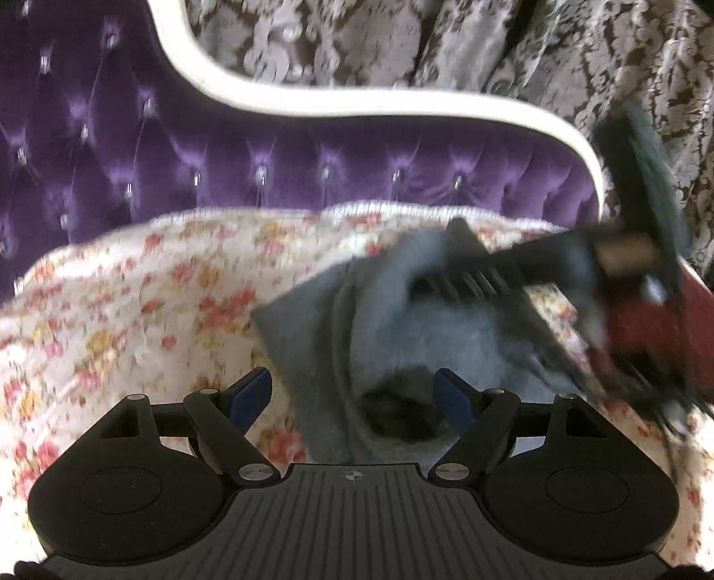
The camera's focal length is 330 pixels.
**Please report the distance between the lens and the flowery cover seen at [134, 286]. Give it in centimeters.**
about 26.8 cm

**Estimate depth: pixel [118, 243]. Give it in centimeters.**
about 29.5 cm

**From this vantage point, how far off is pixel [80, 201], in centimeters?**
about 31.0 cm

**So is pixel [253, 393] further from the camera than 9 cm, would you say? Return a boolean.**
true

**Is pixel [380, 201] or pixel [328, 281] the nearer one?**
pixel [328, 281]

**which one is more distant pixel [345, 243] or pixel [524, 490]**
pixel [345, 243]

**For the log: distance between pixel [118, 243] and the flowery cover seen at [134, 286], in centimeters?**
about 7.4 cm

